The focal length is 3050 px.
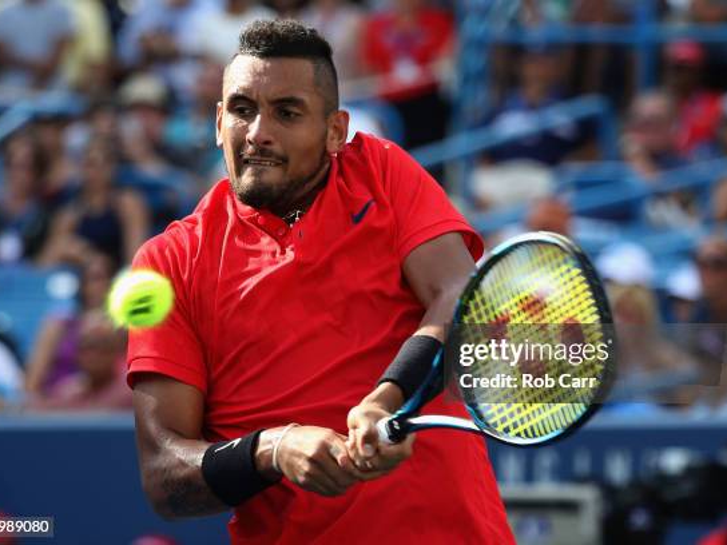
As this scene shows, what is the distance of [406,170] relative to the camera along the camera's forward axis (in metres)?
7.40

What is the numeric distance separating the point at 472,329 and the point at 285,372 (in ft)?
1.47

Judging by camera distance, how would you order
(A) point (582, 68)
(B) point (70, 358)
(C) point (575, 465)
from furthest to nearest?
(A) point (582, 68)
(B) point (70, 358)
(C) point (575, 465)

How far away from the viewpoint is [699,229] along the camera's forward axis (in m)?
17.6

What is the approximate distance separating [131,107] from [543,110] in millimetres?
2794

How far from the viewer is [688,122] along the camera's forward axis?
1861 centimetres

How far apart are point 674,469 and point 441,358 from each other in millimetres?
5927

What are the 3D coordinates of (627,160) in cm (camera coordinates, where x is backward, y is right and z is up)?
(-1873, 162, 69)

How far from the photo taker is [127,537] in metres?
13.0

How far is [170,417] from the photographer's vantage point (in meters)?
6.97

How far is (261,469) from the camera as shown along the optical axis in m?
6.56

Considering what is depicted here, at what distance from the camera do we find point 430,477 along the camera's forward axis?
6.94 metres

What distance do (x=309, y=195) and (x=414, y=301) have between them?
1.21 ft

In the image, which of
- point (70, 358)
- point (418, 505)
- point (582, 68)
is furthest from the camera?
point (582, 68)

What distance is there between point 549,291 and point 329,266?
0.57 metres

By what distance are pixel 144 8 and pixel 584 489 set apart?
10.2 m

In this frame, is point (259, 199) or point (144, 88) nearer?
point (259, 199)

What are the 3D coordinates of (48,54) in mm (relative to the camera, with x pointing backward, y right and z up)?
(-21911, -2261, 1570)

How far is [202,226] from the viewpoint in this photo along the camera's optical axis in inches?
287

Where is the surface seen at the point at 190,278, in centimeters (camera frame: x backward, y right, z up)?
(-717, -41, -1)

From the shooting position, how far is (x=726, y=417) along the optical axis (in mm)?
12614

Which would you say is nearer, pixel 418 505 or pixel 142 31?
pixel 418 505

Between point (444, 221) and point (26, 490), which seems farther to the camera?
point (26, 490)
